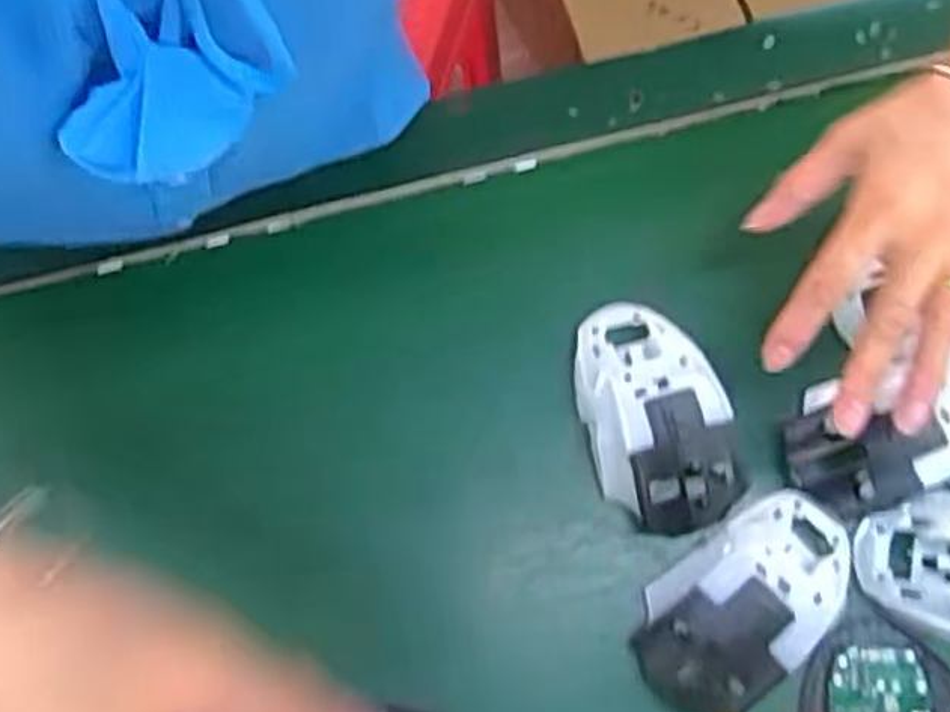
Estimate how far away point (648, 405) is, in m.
0.463
